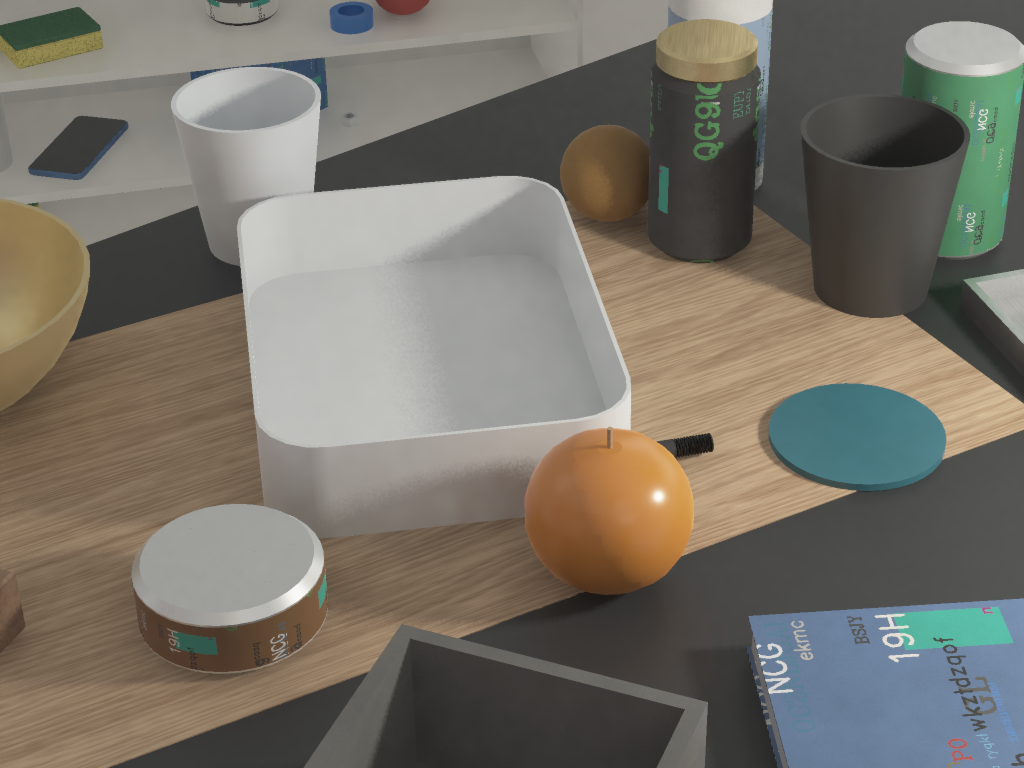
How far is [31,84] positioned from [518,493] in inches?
60.19

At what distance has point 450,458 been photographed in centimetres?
97.2

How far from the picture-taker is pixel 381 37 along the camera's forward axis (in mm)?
2438

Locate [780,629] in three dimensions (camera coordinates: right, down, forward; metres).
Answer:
(0.116, 0.106, 0.899)

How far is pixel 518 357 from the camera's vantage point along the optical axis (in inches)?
43.66

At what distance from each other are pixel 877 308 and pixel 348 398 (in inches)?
11.60

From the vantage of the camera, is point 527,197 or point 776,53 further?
point 776,53

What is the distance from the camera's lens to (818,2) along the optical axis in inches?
59.05

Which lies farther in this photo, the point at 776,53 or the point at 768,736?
the point at 776,53

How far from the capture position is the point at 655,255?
1202 mm

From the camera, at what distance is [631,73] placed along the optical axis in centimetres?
140.6

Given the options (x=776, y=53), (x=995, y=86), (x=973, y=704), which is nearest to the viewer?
(x=973, y=704)

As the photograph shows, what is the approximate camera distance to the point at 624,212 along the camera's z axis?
1215 mm

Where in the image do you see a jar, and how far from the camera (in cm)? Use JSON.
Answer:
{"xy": [703, 140], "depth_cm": 114.4}

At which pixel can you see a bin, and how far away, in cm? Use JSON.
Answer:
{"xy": [420, 350], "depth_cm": 111.6}

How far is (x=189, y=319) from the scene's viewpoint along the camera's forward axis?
1.152 meters

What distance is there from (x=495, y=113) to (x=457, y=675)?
2.009 feet

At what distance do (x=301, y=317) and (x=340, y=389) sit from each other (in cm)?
7.6

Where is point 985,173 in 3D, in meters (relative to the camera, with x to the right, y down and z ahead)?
(0.264, -0.117, 1.160)
